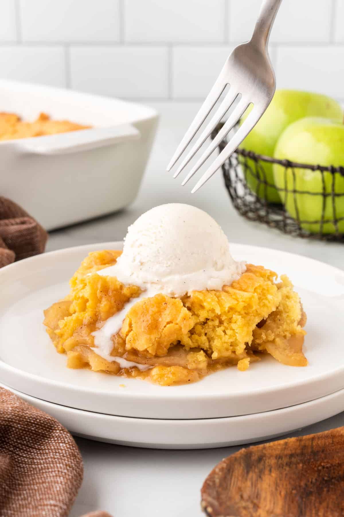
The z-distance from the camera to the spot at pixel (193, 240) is 56.7 centimetres.
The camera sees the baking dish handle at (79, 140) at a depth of 71.6 centimetres.
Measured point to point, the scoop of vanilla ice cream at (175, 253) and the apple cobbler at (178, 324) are 5.2 centimetres apart.
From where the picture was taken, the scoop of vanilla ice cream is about 56.4 centimetres away.
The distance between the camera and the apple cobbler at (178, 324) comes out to 52.8 centimetres.
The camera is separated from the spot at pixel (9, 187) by 70.9 centimetres.
